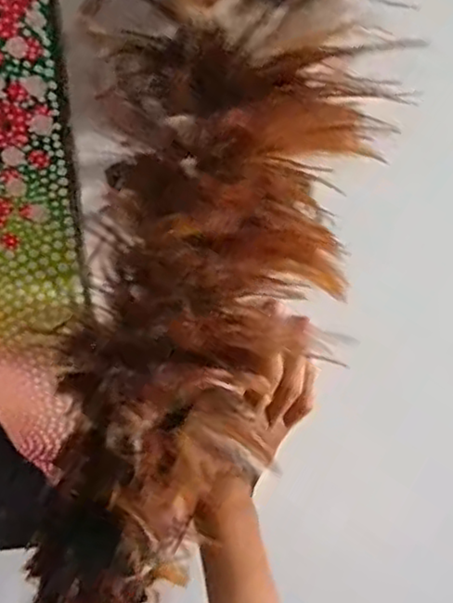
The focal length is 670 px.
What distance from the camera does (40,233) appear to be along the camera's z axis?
416mm

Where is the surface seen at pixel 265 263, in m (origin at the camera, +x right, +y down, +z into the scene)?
(0.020, -0.020, 0.345)

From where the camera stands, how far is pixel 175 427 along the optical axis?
372 mm

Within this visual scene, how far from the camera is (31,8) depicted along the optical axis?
1.111 ft

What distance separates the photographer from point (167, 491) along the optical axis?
36.9 centimetres

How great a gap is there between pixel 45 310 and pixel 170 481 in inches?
5.94

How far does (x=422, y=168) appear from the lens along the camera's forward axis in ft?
2.755

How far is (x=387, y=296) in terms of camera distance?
0.855m

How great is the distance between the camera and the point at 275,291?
0.382 meters

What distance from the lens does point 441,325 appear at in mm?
806

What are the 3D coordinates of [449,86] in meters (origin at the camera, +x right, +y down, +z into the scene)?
(0.275, -0.266, 0.819)

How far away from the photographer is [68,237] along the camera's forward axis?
1.380 feet

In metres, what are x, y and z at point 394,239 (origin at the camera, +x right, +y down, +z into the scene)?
(0.211, -0.080, 0.850)
